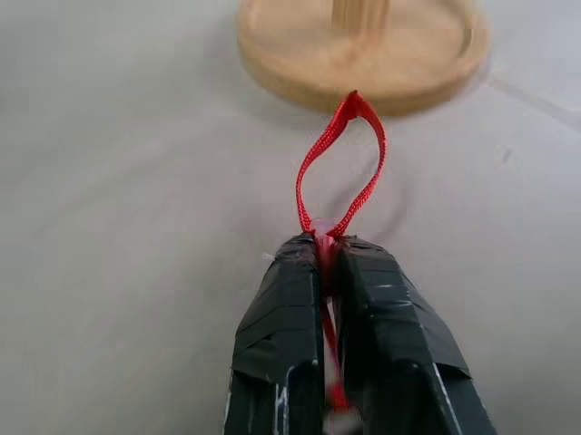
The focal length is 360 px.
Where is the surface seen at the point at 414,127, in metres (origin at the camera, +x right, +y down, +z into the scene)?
(0.055, -0.039, 0.154)

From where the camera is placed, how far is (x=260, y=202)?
13.3 cm

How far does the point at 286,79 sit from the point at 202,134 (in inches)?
1.77

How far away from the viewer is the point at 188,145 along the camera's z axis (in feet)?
0.49

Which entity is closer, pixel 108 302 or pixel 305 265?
pixel 305 265

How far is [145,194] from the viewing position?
13.6cm

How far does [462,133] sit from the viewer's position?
0.15 metres

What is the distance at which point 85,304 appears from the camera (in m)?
0.11

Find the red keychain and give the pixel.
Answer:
(344, 168)

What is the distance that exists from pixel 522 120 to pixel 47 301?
0.650 ft

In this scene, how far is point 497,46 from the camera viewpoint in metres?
0.19

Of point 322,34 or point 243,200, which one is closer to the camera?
point 243,200

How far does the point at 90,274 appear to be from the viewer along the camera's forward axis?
0.384 ft

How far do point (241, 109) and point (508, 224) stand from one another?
0.387 feet

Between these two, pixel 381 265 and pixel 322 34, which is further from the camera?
pixel 322 34

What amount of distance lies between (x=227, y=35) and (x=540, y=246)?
17.9 cm

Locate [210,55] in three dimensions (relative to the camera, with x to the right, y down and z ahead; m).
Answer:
(-0.040, -0.084, 0.185)

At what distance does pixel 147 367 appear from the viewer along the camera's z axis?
3.98 inches
